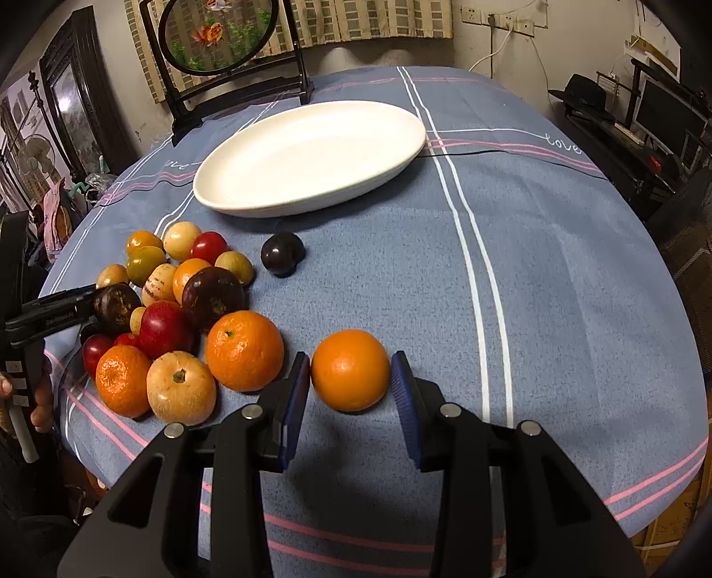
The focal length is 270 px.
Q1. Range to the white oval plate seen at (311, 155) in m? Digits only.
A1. 0.283

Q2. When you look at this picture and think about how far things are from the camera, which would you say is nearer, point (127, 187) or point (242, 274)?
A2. point (242, 274)

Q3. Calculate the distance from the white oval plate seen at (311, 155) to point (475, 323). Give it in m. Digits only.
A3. 0.251

